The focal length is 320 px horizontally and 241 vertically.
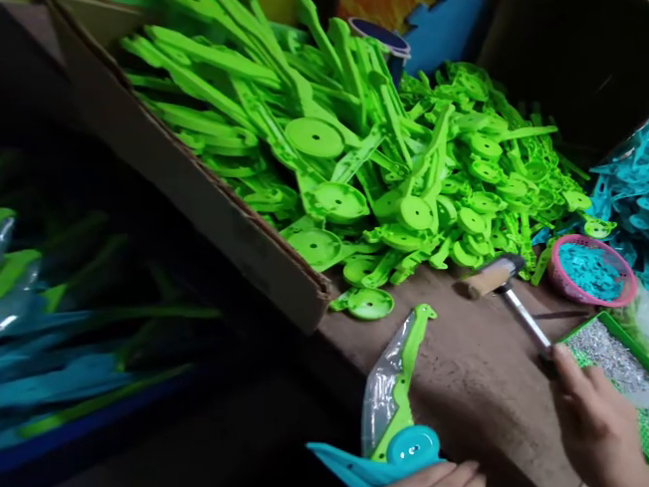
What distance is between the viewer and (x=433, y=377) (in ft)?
1.060

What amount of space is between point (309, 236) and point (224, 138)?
0.115m

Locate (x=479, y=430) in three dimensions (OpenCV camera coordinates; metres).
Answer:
(0.128, 0.249, 0.282)

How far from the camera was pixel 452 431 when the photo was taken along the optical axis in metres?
0.283

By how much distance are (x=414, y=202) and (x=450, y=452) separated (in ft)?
1.066

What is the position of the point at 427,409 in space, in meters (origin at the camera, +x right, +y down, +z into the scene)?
(0.080, 0.213, 0.300)

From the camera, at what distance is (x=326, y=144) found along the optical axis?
14.13 inches

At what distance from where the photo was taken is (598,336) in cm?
33.7

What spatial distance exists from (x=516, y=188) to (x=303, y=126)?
0.796 feet

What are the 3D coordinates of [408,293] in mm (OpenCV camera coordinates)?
(81, 75, 388)

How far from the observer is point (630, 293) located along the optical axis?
35.4cm

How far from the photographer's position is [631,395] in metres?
0.286

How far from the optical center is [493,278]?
0.200m

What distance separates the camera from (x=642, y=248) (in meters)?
0.449

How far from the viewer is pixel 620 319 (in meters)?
0.354

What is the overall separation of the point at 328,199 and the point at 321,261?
8.2 centimetres

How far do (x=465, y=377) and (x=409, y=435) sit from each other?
94 mm
